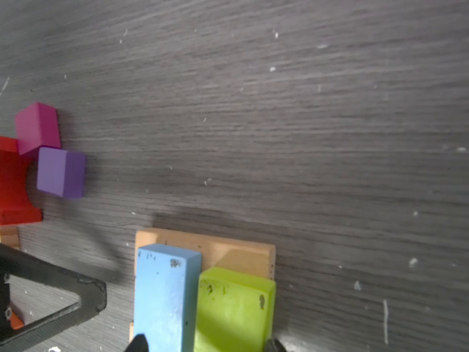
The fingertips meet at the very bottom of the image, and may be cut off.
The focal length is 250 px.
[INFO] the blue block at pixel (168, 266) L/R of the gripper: left
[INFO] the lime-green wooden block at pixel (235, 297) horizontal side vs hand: right
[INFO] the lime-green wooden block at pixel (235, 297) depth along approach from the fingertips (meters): 0.012
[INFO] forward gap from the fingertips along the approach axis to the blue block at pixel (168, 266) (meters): 0.029
